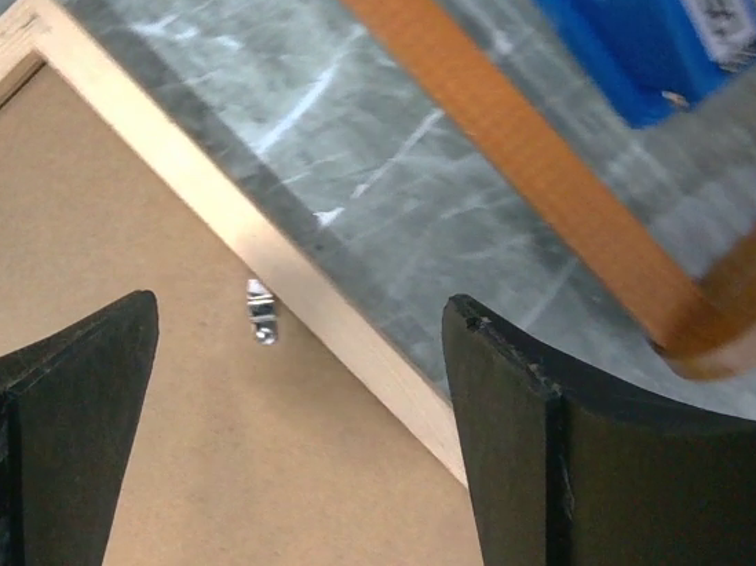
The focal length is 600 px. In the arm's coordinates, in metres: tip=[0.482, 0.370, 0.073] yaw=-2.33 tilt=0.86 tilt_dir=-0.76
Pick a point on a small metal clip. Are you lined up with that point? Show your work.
Small metal clip: at (260, 298)
Spot straight below the gripper: (305, 290)
Gap right in the image: about -0.015 m
Gap up in the image: about -0.003 m
Image right, in the arm's axes = (cos(yaw), sin(yaw)) = (cos(-2.33), sin(-2.33)) = (-0.688, -0.725)
Image up, in the arm's axes = (-sin(yaw), cos(yaw)) = (0.725, -0.688)
Move = gap right * image right + gap up * image up = -0.015 * (-0.688, -0.725) + (-0.003) * (0.725, -0.688) = (0.008, 0.013) m
Goal = tip + move = (0.482, 0.370) + (0.008, 0.013) = (0.490, 0.383) m
Length of the move = sqrt(0.008^2 + 0.013^2) = 0.015 m
Lined up (within 0.02 m)? 0.015 < 0.02, so yes
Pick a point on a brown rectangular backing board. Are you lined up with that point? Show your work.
Brown rectangular backing board: at (280, 477)
Spot straight below the gripper: (305, 290)
Gap right in the image: about -0.009 m
Gap up in the image: about -0.064 m
Image right, in the arm's axes = (cos(yaw), sin(yaw)) = (cos(-2.33), sin(-2.33)) = (-0.688, -0.725)
Image up, in the arm's axes = (-sin(yaw), cos(yaw)) = (0.725, -0.688)
Move = gap right * image right + gap up * image up = -0.009 * (-0.688, -0.725) + (-0.064) * (0.725, -0.688) = (-0.040, 0.051) m
Goal = tip + move = (0.482, 0.370) + (-0.040, 0.051) = (0.442, 0.421) m
Length of the move = sqrt((-0.040)^2 + 0.051^2) = 0.065 m
Lined up (within 0.02 m)? 0.065 >= 0.02, so no
